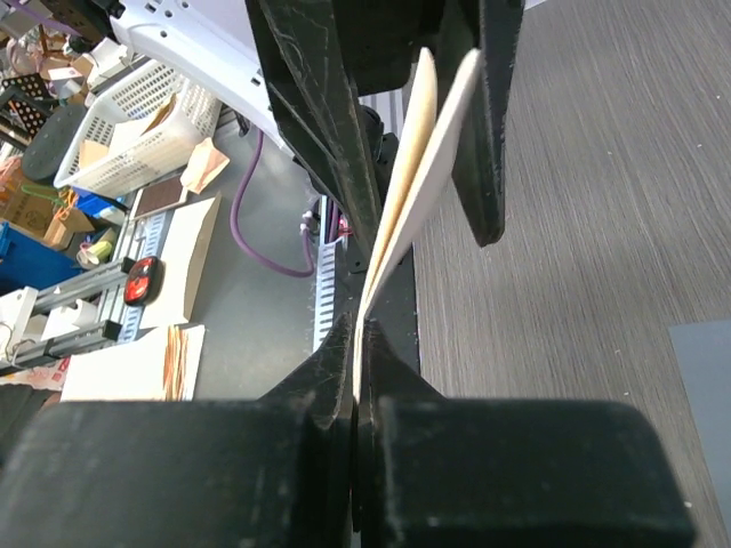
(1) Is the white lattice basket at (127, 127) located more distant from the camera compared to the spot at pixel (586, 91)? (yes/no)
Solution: Yes.
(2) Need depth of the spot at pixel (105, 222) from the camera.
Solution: ~250.6 centimeters.
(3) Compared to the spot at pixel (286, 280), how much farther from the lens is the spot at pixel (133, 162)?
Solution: ~22.7 centimeters.
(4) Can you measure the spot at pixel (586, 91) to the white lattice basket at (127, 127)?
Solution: ~90.8 centimeters.
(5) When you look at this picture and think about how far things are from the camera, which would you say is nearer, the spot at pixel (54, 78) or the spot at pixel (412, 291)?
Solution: The spot at pixel (412, 291).
